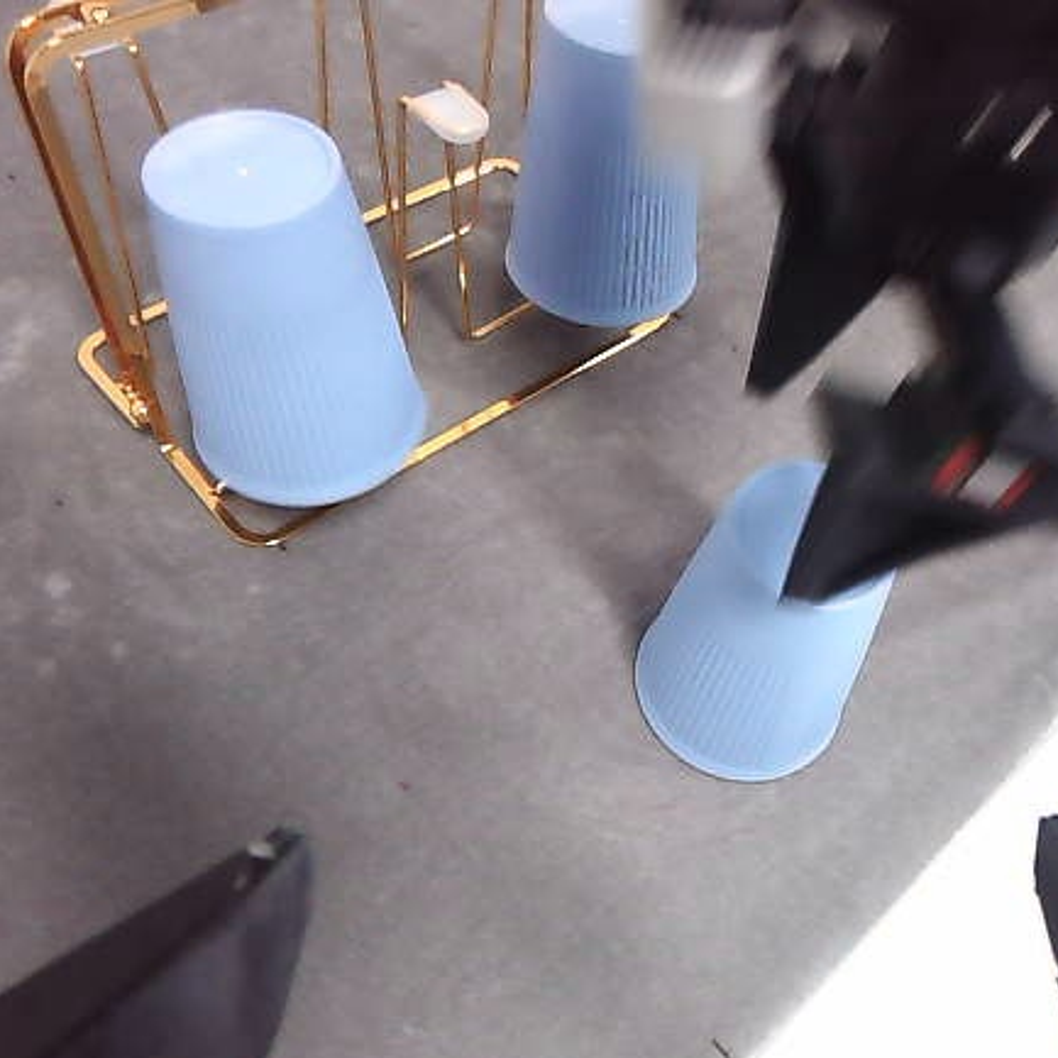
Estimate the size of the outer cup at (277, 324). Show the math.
True span: about 12.5 cm
Opposite edges: (207, 115), (336, 500)
Span in pixels = sqrt((336 - 207)^2 + (500 - 115)^2) = 406 px
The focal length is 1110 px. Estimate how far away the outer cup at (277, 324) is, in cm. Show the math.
Distance from the camera = focal length * true span / span in pixels = 1110 * 12.5 / 406 = 34.2 cm
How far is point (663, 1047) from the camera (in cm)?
36.5
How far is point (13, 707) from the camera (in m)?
0.384
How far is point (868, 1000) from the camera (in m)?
0.384
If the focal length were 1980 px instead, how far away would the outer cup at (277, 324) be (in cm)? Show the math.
Distance from the camera = focal length * true span / span in pixels = 1980 * 12.5 / 406 = 61.0 cm
